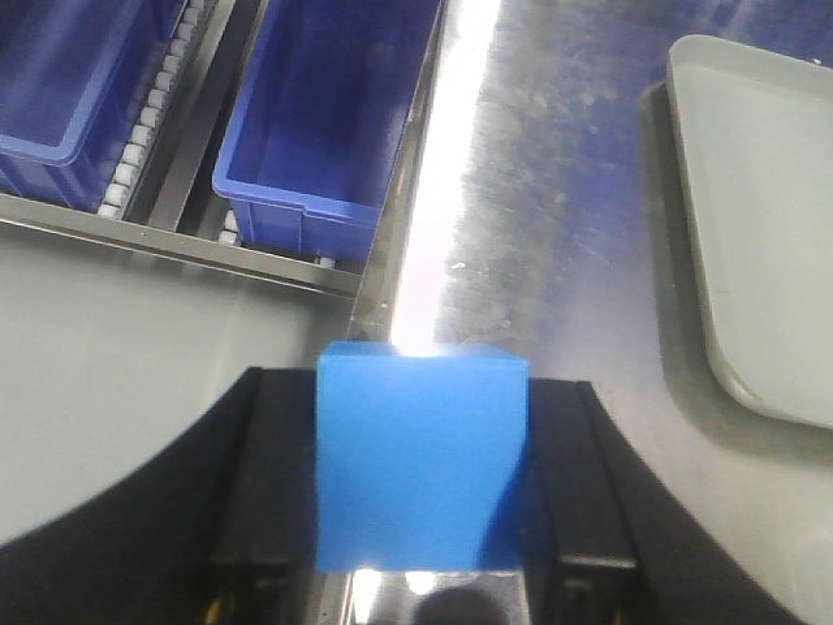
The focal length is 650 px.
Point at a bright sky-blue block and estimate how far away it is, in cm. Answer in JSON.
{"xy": [423, 449], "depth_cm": 10.0}
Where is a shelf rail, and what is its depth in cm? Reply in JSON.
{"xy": [171, 240], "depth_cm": 91.2}
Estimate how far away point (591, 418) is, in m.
0.103
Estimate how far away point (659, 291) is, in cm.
30.1
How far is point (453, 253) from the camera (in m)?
0.289
